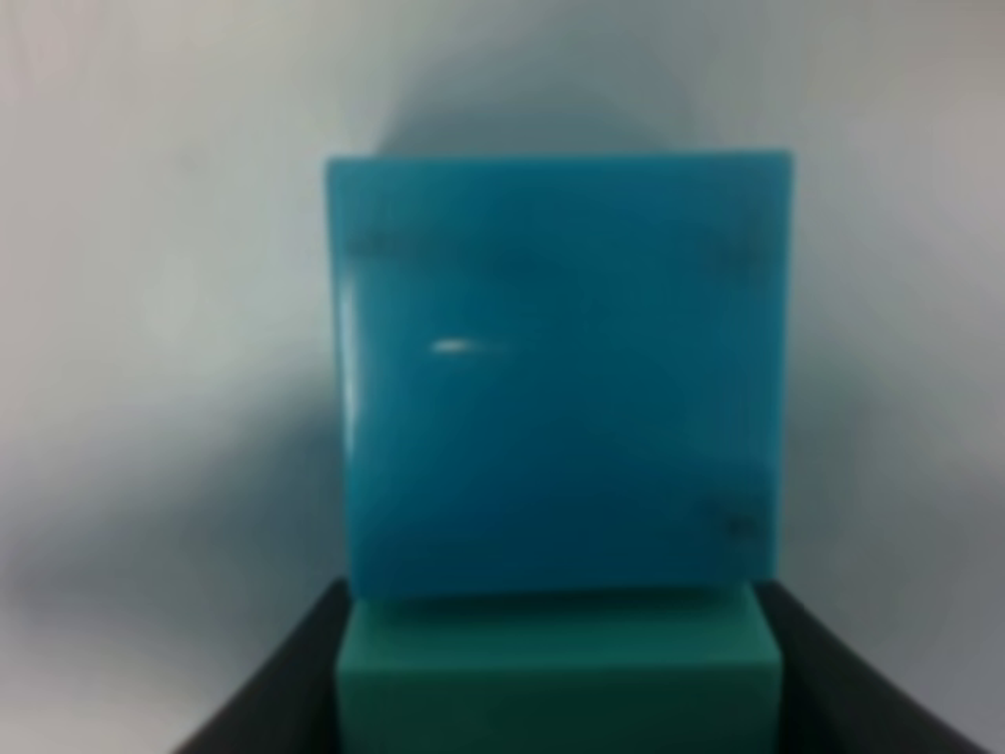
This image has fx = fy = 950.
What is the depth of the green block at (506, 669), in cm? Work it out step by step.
True size ≈ 4.0 cm
Edge pixels: (338, 669), (781, 669)
Apparent size = 781 - 338 = 443 px
Depth = focal length × true size / apparent size = 950 × 4.0 / 443 = 8.6 cm
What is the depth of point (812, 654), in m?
0.104
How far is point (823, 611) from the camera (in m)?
0.112
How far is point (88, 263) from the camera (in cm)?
12.0
